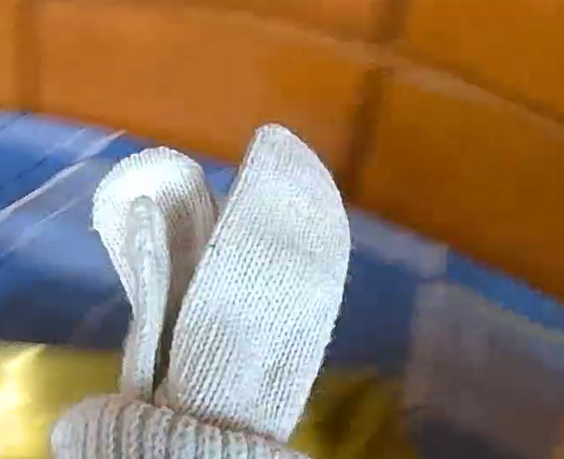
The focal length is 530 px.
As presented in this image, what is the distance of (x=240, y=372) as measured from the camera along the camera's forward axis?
9.6 cm

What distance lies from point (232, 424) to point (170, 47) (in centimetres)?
48.5

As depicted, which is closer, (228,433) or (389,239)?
(228,433)

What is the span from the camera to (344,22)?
453mm

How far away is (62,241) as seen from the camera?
38.3 centimetres

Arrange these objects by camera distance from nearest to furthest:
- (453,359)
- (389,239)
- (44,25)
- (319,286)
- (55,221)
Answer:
(319,286), (453,359), (55,221), (389,239), (44,25)

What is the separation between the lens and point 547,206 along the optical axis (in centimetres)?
46.7

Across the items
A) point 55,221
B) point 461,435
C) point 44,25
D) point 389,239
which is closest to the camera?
point 461,435

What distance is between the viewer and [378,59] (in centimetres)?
46.1

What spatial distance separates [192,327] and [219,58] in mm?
448

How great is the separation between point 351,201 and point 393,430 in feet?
1.015

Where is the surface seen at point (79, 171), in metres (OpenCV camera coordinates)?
(-0.188, -0.059, 0.476)

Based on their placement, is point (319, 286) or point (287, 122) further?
point (287, 122)

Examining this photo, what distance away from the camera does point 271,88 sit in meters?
0.503

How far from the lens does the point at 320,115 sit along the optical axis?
0.502 m

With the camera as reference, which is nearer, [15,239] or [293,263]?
[293,263]

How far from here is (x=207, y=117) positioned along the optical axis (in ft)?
1.760

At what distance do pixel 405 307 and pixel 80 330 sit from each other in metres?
0.240

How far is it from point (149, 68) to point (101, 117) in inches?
3.54

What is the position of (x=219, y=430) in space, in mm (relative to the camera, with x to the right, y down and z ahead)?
(-10, 34, 86)

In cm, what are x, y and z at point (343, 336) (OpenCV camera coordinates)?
(4.3, 7.2, 35.8)

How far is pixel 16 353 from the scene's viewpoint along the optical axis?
0.754 ft
